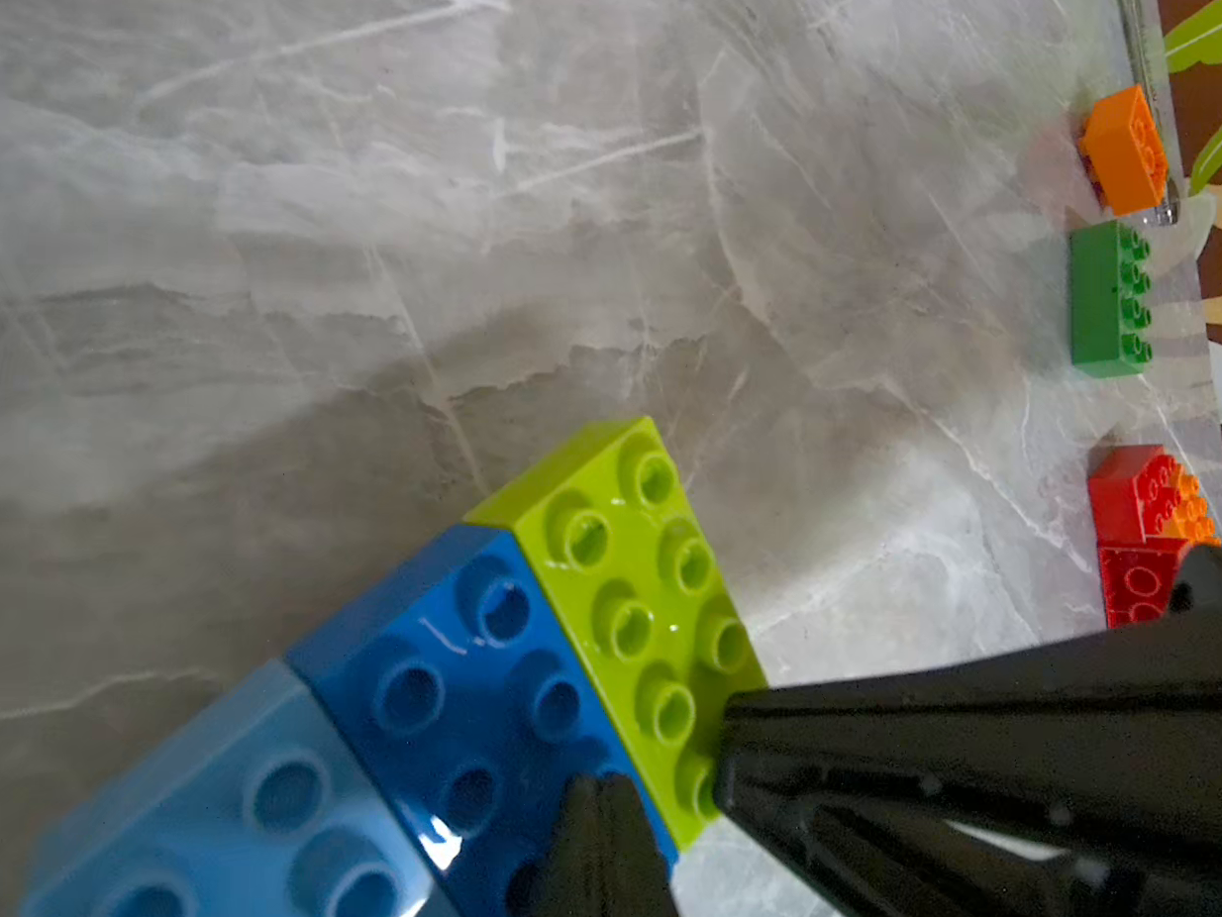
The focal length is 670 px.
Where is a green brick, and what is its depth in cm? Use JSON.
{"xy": [1110, 251], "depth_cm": 31.7}
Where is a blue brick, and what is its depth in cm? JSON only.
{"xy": [444, 671], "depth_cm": 9.1}
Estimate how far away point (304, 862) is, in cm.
8.0
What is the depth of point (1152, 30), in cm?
42.8
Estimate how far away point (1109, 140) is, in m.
0.331
